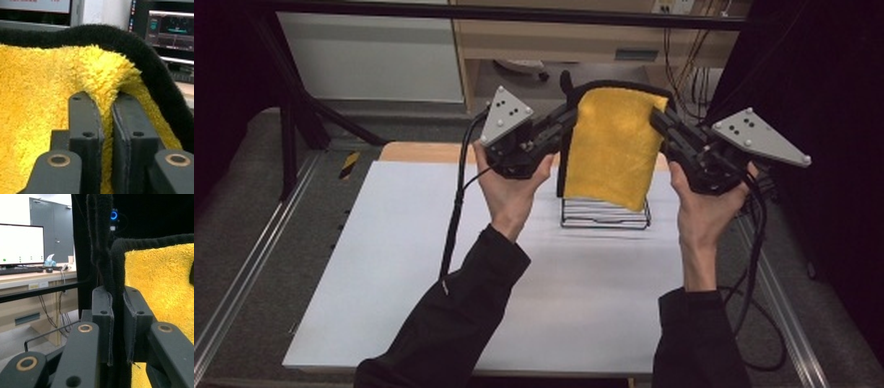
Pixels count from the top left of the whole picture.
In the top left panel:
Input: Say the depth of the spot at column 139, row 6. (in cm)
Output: Its depth is about 179.4 cm.
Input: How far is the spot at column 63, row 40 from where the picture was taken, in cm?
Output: I'd estimate 14.0 cm.
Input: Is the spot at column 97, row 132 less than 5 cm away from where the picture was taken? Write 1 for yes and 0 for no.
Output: 0
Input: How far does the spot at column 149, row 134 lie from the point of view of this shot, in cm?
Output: Its depth is about 7.9 cm.
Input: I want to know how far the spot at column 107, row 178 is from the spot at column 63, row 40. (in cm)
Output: Straight line: 7.5 cm.
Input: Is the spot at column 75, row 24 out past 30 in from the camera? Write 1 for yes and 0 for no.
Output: 1
